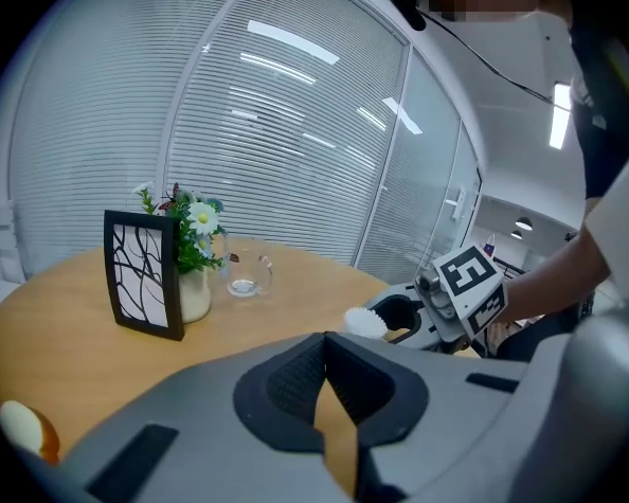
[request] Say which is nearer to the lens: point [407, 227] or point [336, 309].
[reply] point [336, 309]
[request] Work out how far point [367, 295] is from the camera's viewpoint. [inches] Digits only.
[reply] 15.8
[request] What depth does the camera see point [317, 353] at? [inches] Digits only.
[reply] 3.5
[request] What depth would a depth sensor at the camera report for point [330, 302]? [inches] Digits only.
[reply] 13.5
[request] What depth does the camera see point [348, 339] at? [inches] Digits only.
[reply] 3.7
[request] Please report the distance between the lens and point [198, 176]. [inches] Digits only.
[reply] 20.6
